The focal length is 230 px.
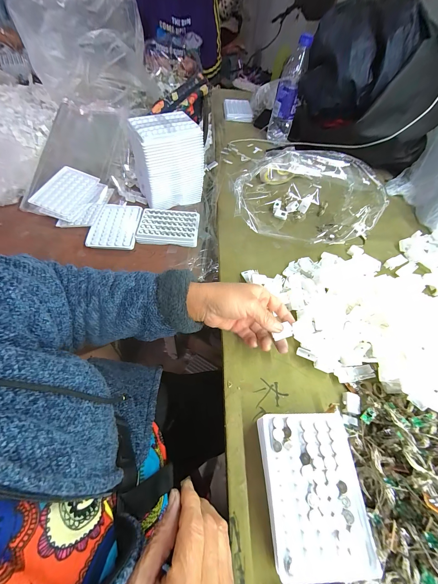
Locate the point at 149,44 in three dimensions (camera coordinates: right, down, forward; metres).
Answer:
(-0.231, -0.827, 0.774)

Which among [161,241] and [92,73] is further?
[92,73]

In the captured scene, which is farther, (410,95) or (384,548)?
(410,95)

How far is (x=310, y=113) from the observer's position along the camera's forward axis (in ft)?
1.915

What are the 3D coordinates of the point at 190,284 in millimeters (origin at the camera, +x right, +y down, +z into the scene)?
(-36, -9, 289)

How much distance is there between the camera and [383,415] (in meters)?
0.293

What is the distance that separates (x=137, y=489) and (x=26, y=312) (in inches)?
9.23

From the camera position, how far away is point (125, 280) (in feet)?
1.007

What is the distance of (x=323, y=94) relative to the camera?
552 millimetres

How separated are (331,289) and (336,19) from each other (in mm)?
605

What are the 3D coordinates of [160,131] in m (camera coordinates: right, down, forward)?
(-0.109, -0.300, 0.433)

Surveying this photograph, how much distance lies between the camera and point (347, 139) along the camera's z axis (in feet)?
1.828

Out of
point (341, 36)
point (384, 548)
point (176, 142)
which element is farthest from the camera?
point (341, 36)

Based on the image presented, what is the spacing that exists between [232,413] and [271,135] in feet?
2.412

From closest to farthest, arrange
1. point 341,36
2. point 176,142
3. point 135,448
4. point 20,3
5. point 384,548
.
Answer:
point 384,548 → point 135,448 → point 176,142 → point 341,36 → point 20,3

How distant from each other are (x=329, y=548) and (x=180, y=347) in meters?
0.889

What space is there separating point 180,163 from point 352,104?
0.423m

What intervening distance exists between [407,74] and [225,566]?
32.51 inches

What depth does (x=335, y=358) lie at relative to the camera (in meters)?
0.333

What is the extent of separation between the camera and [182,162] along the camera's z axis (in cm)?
48.4

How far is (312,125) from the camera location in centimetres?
59.7

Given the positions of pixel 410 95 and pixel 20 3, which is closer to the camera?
pixel 410 95

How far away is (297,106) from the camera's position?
621 mm
